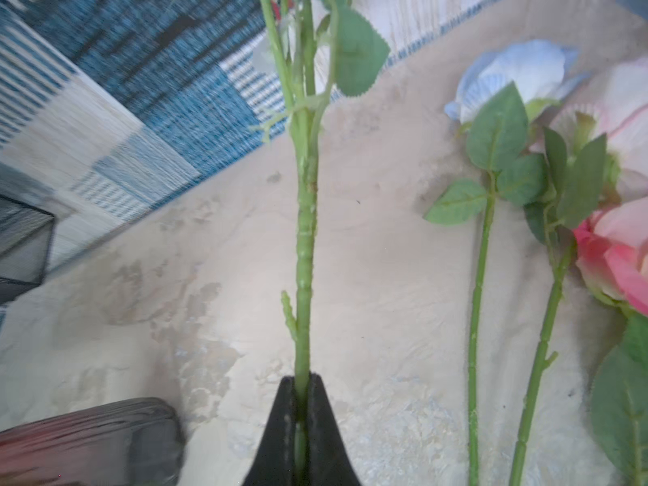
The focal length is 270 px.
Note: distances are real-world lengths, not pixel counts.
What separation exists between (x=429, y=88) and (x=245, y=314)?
32.0cm

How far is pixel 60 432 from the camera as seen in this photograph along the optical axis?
0.20m

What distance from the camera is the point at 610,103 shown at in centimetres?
19.1

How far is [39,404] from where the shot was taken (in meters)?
0.40

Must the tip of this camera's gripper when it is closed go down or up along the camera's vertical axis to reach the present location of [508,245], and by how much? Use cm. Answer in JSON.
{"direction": "up", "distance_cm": 4.8}

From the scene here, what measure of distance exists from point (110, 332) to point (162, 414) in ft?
0.67

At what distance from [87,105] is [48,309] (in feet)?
1.33

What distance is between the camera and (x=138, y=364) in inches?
13.50

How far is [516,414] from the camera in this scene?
0.19m

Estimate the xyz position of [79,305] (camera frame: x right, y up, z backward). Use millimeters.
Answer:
(-437, -105, -450)

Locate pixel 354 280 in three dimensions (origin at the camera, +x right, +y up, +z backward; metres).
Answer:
(0.028, -0.034, -0.272)

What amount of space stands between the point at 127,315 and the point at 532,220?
50.2cm

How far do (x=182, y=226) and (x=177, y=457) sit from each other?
28.2 cm

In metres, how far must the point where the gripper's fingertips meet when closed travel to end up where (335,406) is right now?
0.17

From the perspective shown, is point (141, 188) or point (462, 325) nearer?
point (462, 325)

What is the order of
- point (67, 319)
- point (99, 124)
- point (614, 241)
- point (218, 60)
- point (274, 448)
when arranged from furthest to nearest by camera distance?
point (67, 319) > point (99, 124) > point (218, 60) > point (614, 241) > point (274, 448)

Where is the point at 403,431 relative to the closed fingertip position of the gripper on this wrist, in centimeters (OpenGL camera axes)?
(6.9, -8.3, -11.9)

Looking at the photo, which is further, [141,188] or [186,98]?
[141,188]

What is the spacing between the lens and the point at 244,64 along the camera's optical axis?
340mm

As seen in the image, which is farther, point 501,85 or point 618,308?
point 501,85

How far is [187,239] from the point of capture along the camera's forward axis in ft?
1.30

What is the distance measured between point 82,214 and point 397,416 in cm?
59.4

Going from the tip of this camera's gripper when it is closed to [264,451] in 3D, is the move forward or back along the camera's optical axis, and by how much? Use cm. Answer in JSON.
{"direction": "back", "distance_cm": 3.1}

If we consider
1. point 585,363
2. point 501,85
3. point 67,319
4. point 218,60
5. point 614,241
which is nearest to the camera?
point 614,241

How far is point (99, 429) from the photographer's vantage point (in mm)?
220

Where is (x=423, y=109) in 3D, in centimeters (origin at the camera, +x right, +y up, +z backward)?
(10.9, 13.9, -31.3)

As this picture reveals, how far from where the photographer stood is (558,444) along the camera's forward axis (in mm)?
183
